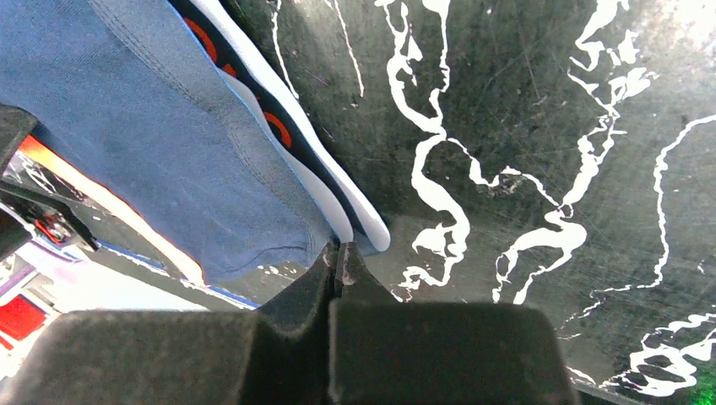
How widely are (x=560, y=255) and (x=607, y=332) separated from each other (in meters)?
0.05

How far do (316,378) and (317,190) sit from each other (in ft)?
0.34

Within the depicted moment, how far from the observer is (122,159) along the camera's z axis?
0.20 meters

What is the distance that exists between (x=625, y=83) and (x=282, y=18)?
0.10 m

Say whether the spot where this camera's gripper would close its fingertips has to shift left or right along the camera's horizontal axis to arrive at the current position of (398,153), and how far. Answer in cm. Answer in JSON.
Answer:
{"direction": "right", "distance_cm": 2.3}

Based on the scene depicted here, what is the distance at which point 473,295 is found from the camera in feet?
0.58

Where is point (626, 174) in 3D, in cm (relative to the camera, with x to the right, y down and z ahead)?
(7.9, -0.9, 10.7)

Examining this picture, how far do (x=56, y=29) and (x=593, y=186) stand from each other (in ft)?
0.68

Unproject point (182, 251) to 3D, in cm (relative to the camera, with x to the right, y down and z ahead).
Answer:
(-12.4, 3.2, 25.7)

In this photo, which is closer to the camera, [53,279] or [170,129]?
[170,129]

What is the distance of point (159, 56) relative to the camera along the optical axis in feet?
0.41

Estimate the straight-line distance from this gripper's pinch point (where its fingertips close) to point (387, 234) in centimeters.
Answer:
2.8

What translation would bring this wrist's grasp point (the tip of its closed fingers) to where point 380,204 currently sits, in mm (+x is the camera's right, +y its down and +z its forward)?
(17, -18, 11)

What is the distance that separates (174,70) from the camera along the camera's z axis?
0.426 ft

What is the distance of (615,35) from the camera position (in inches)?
3.39

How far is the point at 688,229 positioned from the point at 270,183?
0.15m

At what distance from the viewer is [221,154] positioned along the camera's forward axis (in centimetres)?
16.5

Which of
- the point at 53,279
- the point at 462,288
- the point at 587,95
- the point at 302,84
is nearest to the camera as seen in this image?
the point at 587,95

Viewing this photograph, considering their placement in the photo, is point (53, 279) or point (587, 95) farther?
point (53, 279)

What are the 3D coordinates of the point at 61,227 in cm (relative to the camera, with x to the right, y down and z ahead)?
(-30.7, 2.2, 37.3)

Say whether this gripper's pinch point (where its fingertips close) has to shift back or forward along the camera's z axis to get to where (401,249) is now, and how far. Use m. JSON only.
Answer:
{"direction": "forward", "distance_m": 0.027}

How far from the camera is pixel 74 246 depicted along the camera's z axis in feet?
1.41

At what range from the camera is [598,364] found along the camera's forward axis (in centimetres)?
17.5

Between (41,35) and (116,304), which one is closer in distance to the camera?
(41,35)

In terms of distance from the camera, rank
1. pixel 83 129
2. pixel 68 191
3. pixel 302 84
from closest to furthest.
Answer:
pixel 302 84
pixel 83 129
pixel 68 191

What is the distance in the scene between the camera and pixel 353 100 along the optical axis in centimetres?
12.9

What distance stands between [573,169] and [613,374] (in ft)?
0.41
